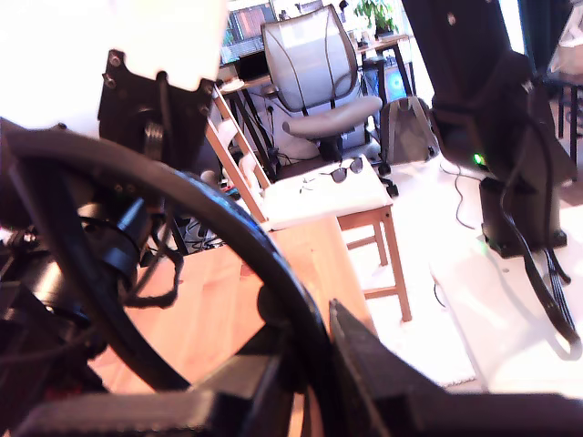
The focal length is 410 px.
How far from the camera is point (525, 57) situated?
289mm

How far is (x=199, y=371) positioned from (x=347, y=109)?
7.401 feet

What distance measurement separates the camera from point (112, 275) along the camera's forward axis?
0.229 m

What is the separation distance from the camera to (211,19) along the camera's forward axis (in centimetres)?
22.9

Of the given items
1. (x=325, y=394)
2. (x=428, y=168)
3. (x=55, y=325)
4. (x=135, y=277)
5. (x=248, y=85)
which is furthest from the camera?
(x=248, y=85)

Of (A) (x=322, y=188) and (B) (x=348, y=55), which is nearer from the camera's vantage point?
(A) (x=322, y=188)

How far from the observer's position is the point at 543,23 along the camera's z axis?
94.58 inches

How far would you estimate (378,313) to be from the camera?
148.2 cm

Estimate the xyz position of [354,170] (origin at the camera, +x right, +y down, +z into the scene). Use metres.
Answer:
(0.197, -0.182, 1.419)

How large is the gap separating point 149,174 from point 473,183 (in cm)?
233.5

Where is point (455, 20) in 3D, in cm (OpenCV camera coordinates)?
(10.3, -13.2, 26.9)

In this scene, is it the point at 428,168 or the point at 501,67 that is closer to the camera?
the point at 501,67

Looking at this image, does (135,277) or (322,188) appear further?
(322,188)

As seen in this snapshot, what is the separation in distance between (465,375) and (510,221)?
95.5 cm

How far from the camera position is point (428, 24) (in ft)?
0.917

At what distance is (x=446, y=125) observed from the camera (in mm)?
334

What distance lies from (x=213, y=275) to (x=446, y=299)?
282mm

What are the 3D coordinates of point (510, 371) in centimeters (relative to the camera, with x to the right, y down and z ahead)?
(13.7, 9.6, 26.8)

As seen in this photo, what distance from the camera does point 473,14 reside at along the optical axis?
26.8 cm

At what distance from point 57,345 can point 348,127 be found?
2.389m

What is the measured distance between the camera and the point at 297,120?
2579 mm

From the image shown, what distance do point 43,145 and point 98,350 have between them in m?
0.141

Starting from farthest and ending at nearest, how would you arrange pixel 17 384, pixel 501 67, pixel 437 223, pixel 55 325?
pixel 437 223, pixel 501 67, pixel 55 325, pixel 17 384
